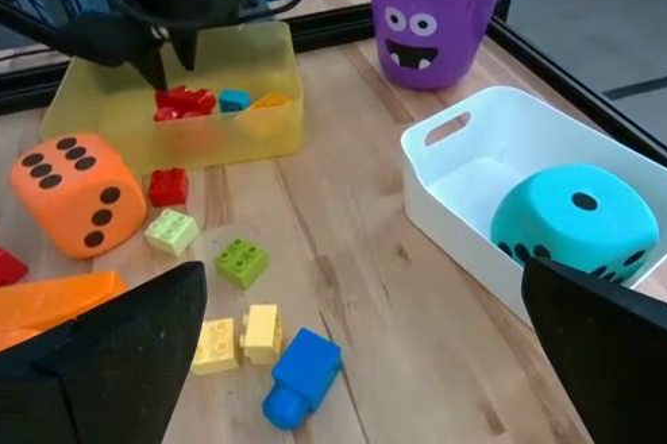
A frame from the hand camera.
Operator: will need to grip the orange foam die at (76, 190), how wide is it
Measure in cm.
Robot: To grasp the orange foam die at (76, 190), the gripper must open about 7.9 cm.
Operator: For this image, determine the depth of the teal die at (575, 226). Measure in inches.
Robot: From the viewpoint of this photo, the teal die at (575, 226) is 11.1 in away.
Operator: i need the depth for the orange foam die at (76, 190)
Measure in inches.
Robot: Looking through the camera, the orange foam die at (76, 190) is about 13.4 in away.
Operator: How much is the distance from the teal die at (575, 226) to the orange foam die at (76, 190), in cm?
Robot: The estimated distance from the orange foam die at (76, 190) to the teal die at (575, 226) is 36.3 cm.
